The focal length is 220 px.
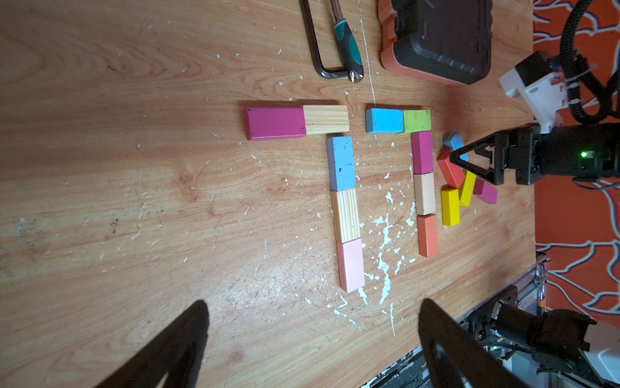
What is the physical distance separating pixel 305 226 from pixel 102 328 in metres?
0.190

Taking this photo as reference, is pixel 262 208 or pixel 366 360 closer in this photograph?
pixel 262 208

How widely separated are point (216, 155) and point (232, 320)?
0.510 ft

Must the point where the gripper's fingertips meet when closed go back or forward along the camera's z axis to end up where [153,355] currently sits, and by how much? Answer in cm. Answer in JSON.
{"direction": "back", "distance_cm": 3.0}

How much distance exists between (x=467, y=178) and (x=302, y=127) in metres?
0.328

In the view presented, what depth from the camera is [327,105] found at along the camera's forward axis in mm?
265

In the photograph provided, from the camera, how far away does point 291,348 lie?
0.251 meters

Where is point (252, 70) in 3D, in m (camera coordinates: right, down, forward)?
(-0.062, -0.112, 0.221)

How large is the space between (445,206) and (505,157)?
0.110 m

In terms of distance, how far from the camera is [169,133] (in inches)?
7.46

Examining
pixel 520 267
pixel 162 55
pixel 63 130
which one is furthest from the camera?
pixel 520 267

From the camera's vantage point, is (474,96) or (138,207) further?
(474,96)

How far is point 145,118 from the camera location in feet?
0.595

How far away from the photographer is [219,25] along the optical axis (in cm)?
20.5

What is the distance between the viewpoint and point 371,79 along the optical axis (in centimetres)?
29.6

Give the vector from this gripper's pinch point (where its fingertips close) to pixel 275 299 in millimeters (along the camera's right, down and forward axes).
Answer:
(-42, 65, 145)

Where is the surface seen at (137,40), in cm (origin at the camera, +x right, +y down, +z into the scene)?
(-14.4, -11.3, 17.7)

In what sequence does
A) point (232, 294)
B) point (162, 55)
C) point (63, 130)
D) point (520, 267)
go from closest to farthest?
1. point (63, 130)
2. point (162, 55)
3. point (232, 294)
4. point (520, 267)

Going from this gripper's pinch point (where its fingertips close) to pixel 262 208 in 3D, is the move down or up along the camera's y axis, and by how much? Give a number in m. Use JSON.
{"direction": "up", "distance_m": 0.030}

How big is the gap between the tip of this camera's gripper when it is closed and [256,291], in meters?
0.157

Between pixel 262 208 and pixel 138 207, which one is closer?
pixel 138 207

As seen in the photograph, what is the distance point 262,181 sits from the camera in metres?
0.229

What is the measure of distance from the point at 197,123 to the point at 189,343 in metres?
0.172

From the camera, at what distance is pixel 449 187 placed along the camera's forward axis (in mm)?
386

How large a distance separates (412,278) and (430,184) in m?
0.143

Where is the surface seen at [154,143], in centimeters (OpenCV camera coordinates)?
(-13.6, -3.5, 18.5)

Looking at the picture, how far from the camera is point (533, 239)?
56.4 cm
